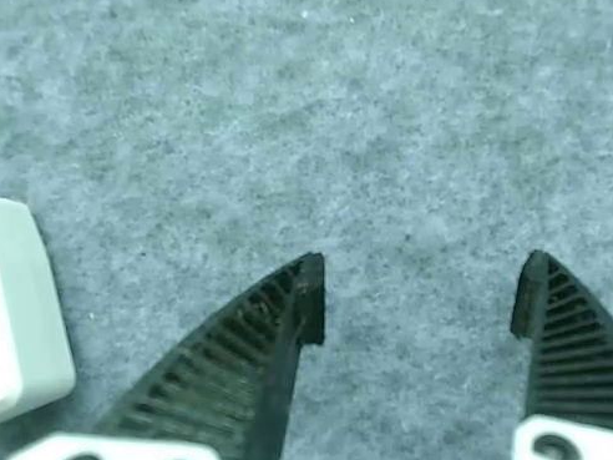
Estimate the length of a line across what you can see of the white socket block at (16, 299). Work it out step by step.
Real size ≈ 4.9 cm
Edge pixels: (16, 202), (16, 415)
Size in pixels = 415 - 202 = 213 px
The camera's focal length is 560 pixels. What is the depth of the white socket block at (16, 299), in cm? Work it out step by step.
Distance from the camera = focal length · real size / size in pixels = 560 · 4.9 / 213 = 12.9 cm
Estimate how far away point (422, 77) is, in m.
0.14
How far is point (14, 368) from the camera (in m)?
0.12
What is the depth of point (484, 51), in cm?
13.9
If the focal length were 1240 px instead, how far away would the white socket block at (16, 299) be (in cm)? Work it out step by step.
Distance from the camera = focal length · real size / size in pixels = 1240 · 4.9 / 213 = 28.5 cm
